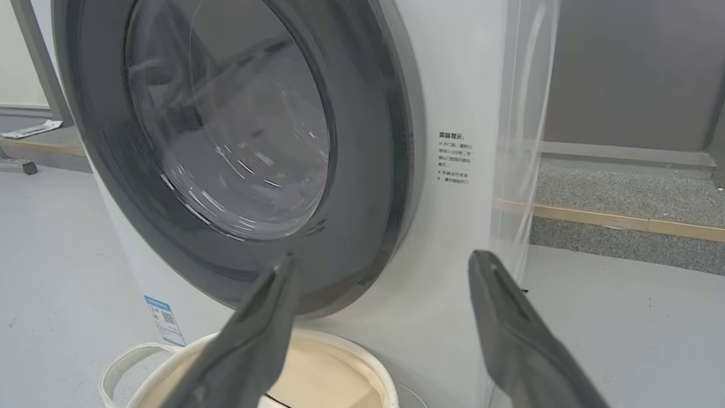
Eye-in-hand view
Between pixel (547, 250) and pixel (295, 26), the nearer to the camera turns out to be pixel (295, 26).
Relative to the camera, pixel (333, 200) sits at a depth of 44.4 centimeters.
The camera is separated from pixel (462, 187) by 39.1 centimeters.
The camera is separated from pixel (348, 169) by 41.0 centimeters.
From the lens, pixel (290, 126) is about 50.3 centimeters away.
The distance between the camera and pixel (275, 227) comes out to 54.1 centimeters.
